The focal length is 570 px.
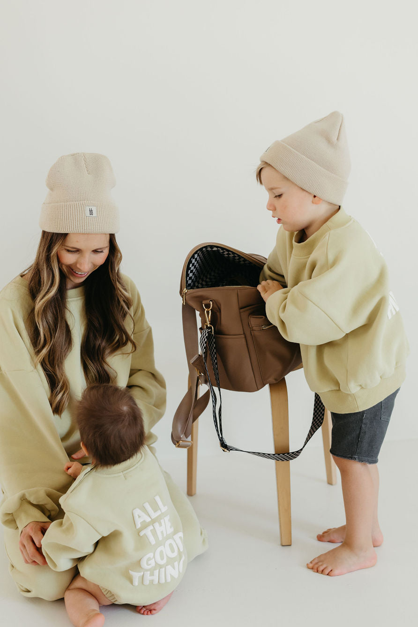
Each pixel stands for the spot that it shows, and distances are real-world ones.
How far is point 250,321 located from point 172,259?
58cm

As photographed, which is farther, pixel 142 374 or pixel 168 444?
pixel 168 444

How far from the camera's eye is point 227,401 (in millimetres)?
2116

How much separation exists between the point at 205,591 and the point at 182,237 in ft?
3.64

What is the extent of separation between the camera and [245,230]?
1999 millimetres

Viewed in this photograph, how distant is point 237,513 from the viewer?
1.74 m

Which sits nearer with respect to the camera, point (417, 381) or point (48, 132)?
point (48, 132)

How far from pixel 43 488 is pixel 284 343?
2.29 feet

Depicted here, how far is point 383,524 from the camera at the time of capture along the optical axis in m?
1.66

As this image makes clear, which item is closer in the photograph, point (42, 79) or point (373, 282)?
point (373, 282)

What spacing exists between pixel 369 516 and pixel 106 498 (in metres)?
0.68

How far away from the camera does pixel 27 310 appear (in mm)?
1414

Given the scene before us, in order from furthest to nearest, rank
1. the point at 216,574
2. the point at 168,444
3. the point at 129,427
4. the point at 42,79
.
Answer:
the point at 168,444
the point at 42,79
the point at 216,574
the point at 129,427

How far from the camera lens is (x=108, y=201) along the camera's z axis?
4.48ft

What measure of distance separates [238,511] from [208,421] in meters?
0.43

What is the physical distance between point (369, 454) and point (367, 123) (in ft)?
3.89

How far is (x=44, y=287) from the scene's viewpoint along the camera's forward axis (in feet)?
4.52

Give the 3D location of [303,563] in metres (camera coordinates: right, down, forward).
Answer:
(0.25, 0.65, 1.48)

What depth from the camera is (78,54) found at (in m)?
1.79

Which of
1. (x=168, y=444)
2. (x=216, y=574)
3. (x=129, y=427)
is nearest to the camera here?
(x=129, y=427)

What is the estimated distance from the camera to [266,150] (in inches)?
56.2

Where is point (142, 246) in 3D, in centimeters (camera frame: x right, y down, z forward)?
(-23, -23, 195)

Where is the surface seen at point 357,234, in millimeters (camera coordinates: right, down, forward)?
(346, -183, 1344)
